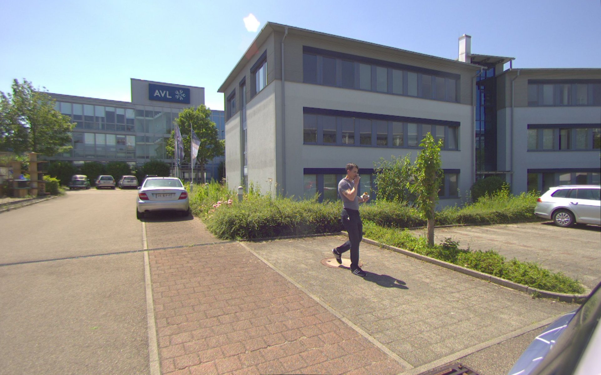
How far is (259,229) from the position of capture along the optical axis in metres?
7.53

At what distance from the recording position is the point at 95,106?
41.4 meters

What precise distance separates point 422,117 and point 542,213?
994 cm

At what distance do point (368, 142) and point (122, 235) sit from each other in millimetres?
14493

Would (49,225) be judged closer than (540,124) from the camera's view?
Yes

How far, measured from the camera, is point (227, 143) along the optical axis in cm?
2730

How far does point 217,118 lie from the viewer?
49190 mm

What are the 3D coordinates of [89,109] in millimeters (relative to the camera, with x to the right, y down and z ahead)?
(-27262, -9514, 41043)

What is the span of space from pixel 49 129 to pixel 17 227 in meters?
29.5

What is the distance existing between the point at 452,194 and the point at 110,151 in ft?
137

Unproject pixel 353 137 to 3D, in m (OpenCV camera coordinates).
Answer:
(3.37, -2.59, 18.25)

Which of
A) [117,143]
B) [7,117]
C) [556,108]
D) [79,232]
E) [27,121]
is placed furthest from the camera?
[117,143]

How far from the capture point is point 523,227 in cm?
1034

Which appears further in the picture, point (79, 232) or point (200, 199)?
point (200, 199)

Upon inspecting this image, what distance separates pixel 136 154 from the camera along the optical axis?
44.0m

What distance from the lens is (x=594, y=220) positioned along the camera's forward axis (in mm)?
10347

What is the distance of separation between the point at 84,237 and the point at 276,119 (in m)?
10.6

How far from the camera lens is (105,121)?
41904 millimetres

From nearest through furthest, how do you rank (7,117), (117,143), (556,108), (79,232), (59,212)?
(79,232) < (59,212) < (556,108) < (7,117) < (117,143)

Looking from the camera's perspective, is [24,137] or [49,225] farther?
[24,137]

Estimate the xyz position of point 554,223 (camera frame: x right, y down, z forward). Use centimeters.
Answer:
(951, 140, 1145)

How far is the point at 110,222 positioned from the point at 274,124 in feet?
29.1

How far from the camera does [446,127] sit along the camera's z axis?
2130cm
